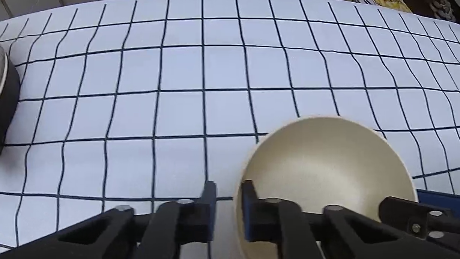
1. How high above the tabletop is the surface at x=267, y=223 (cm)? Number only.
9.0
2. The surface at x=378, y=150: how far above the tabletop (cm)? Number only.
5.0
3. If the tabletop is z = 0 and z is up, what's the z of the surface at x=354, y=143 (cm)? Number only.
4.5
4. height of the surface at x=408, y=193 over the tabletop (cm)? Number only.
5.4
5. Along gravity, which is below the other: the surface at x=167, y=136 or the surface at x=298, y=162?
surface at x=167, y=136
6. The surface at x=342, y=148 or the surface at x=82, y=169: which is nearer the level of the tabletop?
surface at x=82, y=169
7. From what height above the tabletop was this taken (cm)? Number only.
19.4
